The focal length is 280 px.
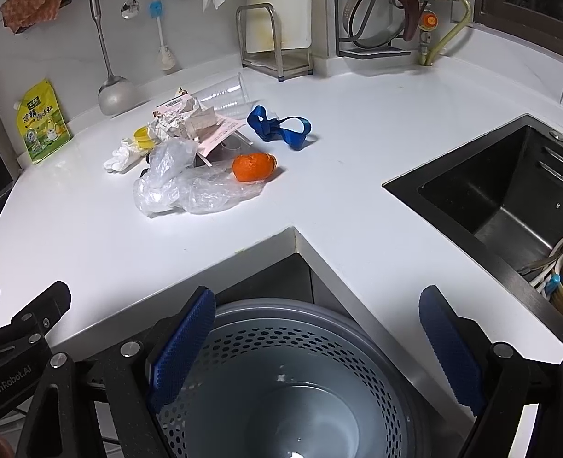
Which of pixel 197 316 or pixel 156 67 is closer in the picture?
pixel 197 316

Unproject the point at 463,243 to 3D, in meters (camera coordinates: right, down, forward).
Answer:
(0.147, 0.012, 0.195)

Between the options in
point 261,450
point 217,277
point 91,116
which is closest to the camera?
point 217,277

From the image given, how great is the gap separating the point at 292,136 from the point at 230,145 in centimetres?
7.8

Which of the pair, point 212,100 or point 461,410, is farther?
point 212,100

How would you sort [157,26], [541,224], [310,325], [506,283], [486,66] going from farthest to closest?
[157,26] > [486,66] > [541,224] > [310,325] > [506,283]

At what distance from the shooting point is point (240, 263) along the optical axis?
0.763 feet

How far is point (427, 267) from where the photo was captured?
18.7 cm

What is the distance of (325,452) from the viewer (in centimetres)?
31.7

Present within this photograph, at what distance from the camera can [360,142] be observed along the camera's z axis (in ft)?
1.04

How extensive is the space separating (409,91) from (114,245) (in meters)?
0.51

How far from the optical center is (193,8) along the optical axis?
1.633 ft

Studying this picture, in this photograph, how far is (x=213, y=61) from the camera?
2.022ft

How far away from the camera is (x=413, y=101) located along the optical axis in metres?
0.40

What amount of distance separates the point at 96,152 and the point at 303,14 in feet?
1.42

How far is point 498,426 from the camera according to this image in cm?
3.7

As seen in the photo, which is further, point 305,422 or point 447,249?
point 305,422

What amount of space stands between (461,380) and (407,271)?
0.13 m

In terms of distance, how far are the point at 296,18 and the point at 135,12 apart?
14.57 inches

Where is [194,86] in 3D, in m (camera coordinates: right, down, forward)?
(-0.217, -0.332, 0.589)

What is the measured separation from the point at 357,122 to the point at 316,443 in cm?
46.4

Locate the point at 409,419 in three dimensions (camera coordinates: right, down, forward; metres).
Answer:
(0.097, 0.156, 0.172)

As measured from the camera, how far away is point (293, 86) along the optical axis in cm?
48.5
